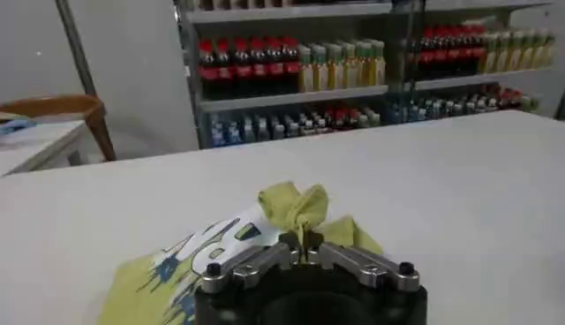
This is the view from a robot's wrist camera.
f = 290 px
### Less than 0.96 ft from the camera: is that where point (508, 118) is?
No

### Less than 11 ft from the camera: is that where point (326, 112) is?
Yes

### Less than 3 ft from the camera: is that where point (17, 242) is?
Yes

